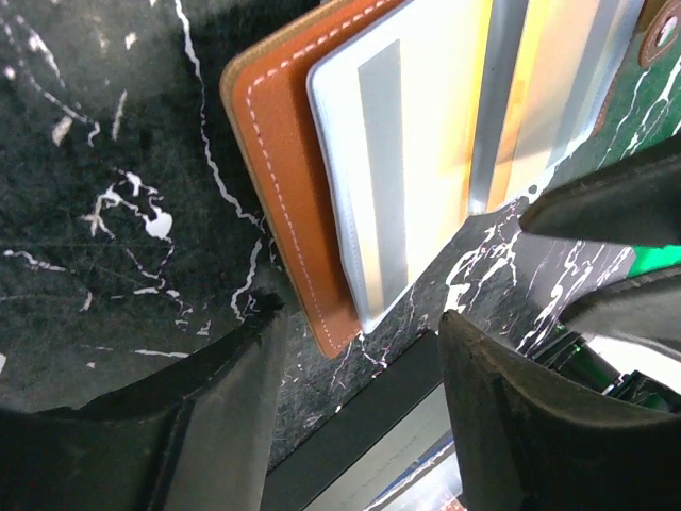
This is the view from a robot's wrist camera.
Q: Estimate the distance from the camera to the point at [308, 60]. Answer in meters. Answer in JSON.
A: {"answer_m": 0.078}
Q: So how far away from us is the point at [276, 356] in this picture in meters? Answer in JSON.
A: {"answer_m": 0.137}
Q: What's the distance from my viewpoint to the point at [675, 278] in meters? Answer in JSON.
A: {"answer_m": 0.100}
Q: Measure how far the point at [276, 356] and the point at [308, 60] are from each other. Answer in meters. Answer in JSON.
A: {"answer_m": 0.087}
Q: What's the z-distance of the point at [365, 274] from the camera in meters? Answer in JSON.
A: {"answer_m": 0.123}
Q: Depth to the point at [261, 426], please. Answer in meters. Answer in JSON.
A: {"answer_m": 0.117}
